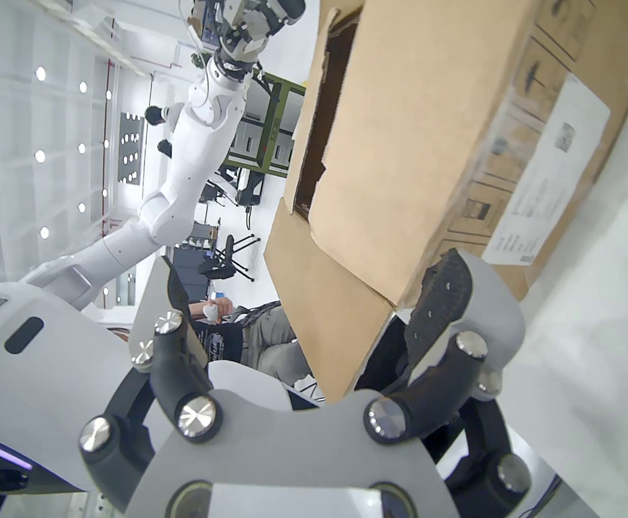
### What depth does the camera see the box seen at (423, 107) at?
0.151 meters

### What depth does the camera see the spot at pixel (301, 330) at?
0.296 meters

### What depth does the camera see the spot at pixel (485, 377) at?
0.075 meters

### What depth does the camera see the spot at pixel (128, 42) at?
5.059 meters

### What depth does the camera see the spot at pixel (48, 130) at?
4.029 meters

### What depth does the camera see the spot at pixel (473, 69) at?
0.126 meters

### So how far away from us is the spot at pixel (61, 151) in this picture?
4.446 meters

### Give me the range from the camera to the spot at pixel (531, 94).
0.127 meters

